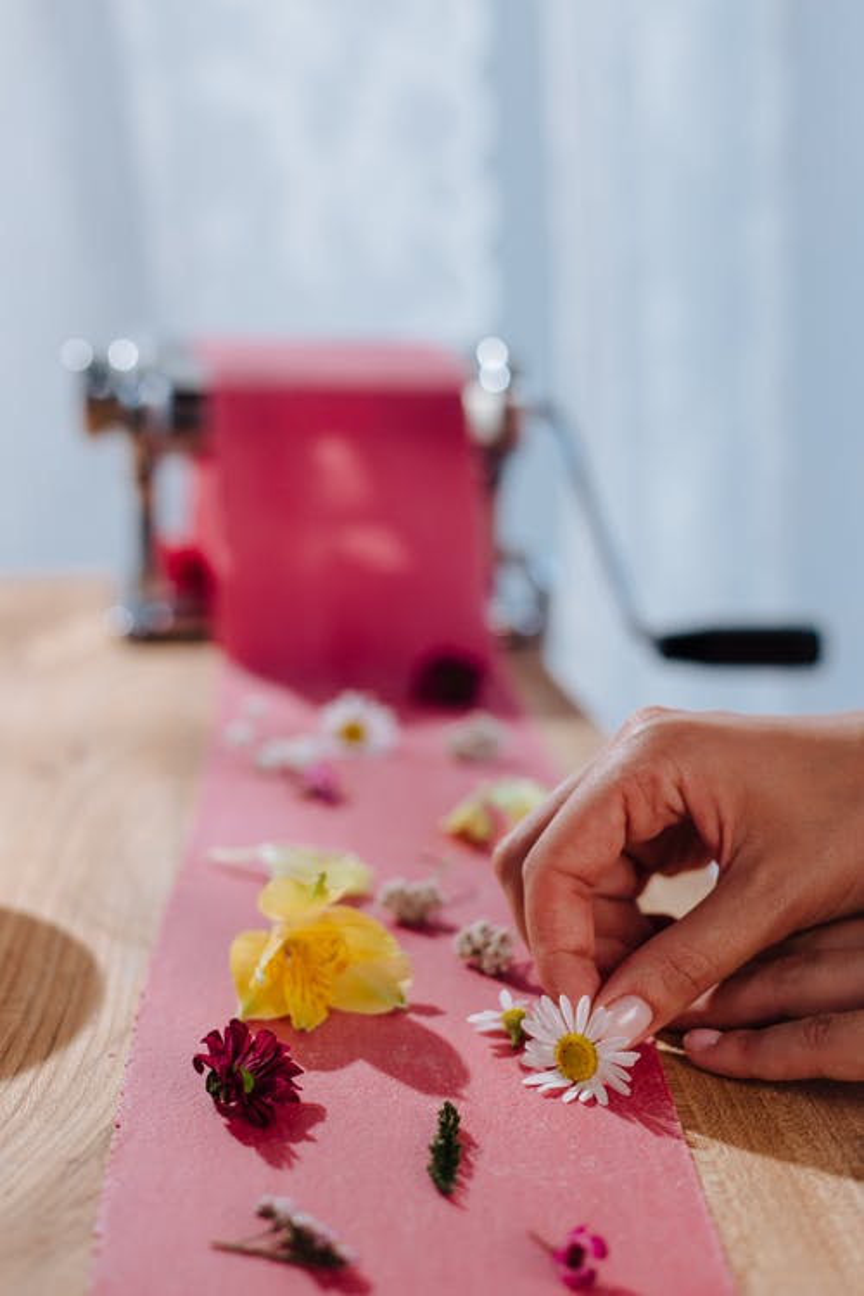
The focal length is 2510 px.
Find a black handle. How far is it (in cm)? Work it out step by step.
Location: (743, 645)
Edge pixels: (655, 645), (821, 645)
Span in pixels = 821 - 655 = 166 px
Real span: about 8.2 cm
Depth = focal length * real span / span in pixels = 2510 * 8.2 / 166 = 124.0 cm
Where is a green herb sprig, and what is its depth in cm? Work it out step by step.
Location: (444, 1151)
Edge pixels: (443, 1193), (448, 1103)
Span in pixels = sqrt((448 - 443)^2 + (1193 - 1103)^2) = 90 px
Real span: about 2.6 cm
Depth = focal length * real span / span in pixels = 2510 * 2.6 / 90 = 72.5 cm
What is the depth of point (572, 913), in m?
0.793
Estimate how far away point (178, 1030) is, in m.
0.817
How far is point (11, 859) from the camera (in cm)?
101.1
